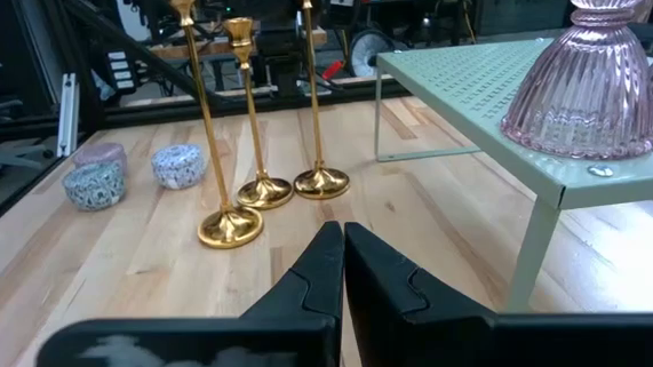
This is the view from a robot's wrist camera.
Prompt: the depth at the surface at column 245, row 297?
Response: 11.7 in

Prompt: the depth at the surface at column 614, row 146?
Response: 6.8 in

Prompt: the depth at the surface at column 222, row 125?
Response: 25.9 in

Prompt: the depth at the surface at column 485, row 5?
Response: 152.1 in

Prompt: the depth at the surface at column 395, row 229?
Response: 14.4 in

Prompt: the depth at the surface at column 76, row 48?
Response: 23.8 in

